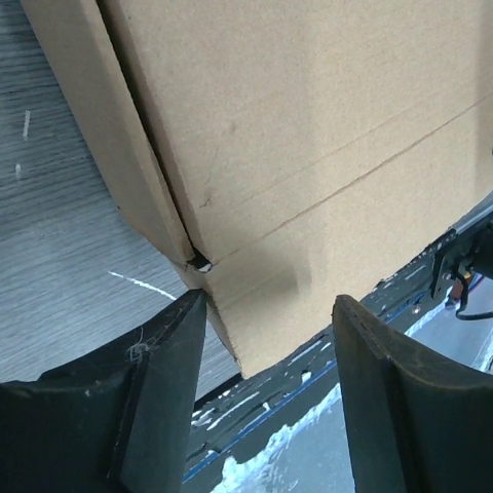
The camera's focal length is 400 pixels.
(1) How far the fingers are from the cardboard seen at <319, 134>? [inches] Digits only.
Solution: 2.4
